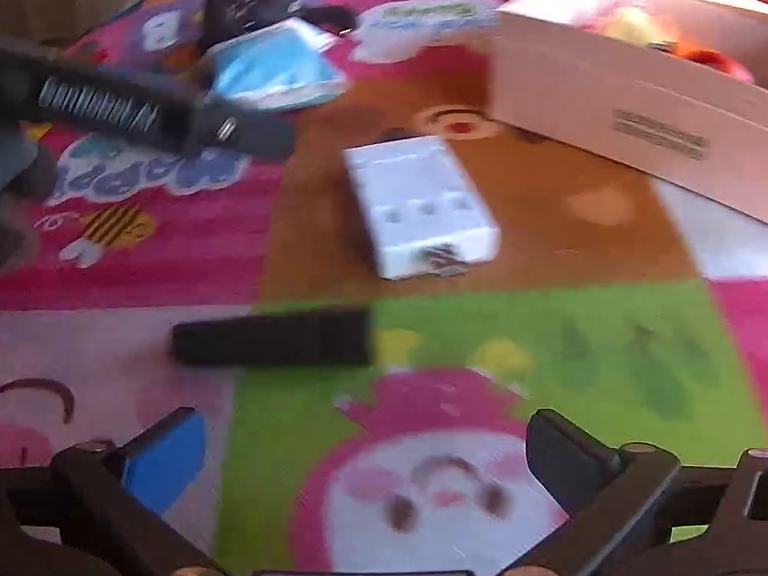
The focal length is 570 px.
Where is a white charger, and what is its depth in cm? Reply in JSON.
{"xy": [421, 205], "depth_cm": 24.2}
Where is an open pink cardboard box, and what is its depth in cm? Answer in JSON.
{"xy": [668, 125], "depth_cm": 24.4}
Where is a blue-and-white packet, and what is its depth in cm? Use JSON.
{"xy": [273, 68], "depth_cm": 30.3}
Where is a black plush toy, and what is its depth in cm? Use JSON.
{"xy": [246, 0], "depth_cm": 36.2}
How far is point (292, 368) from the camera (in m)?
0.21
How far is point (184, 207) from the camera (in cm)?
28.4
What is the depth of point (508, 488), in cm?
16.6
